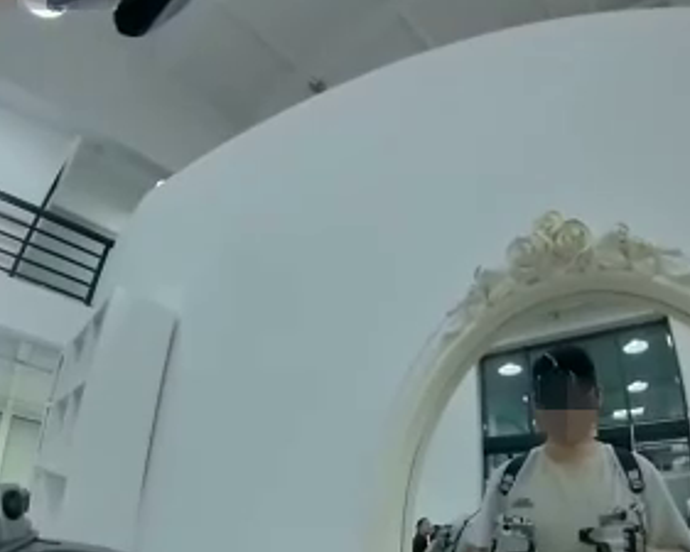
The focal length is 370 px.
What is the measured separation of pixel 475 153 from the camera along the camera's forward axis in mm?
672

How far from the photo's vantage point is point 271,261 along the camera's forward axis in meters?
0.980

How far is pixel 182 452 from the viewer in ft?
2.835

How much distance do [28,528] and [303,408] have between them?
53.7 centimetres

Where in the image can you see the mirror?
[620,496]

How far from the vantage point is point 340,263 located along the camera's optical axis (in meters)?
0.779

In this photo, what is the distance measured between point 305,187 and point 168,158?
3.881 m

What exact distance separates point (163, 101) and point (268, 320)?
4621 mm

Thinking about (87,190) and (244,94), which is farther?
(244,94)

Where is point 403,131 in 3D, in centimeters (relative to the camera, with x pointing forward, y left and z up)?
(86.4, -13.2, 32.6)

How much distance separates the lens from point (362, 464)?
1.666 feet

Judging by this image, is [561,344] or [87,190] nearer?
[561,344]

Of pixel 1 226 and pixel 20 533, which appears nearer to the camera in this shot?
pixel 20 533

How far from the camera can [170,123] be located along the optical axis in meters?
4.342

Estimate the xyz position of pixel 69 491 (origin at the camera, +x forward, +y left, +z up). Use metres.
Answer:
(0.782, 0.816, -0.584)

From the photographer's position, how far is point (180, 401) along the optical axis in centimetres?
99.7

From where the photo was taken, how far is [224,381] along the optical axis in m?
0.875

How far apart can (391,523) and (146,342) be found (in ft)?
3.528
